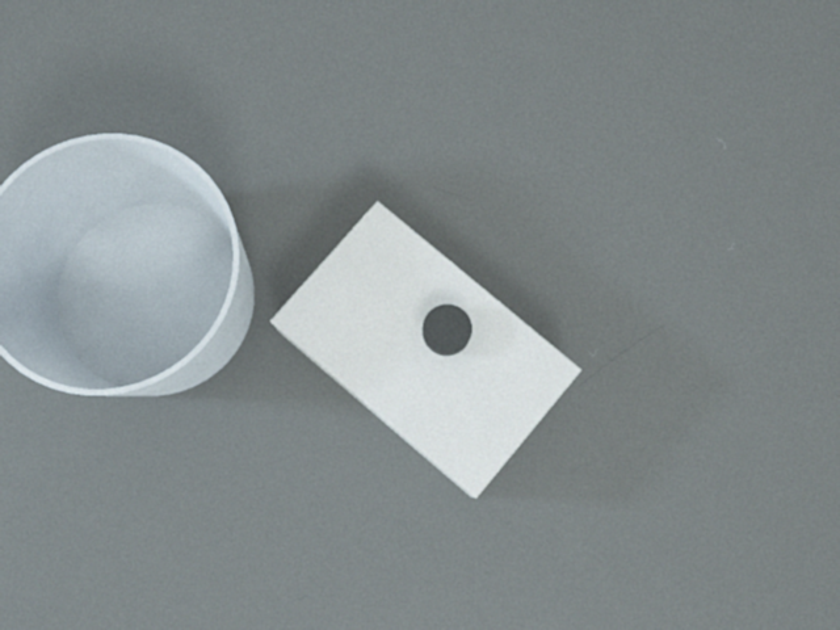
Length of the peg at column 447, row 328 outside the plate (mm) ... 7
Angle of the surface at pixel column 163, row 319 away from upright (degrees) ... 90
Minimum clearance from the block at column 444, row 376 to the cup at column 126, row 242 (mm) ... 9
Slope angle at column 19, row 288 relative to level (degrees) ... 85
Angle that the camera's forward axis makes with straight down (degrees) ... 10
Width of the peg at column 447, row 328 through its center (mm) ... 15
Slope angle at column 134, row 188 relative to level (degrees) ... 85
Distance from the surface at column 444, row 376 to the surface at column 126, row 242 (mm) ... 120
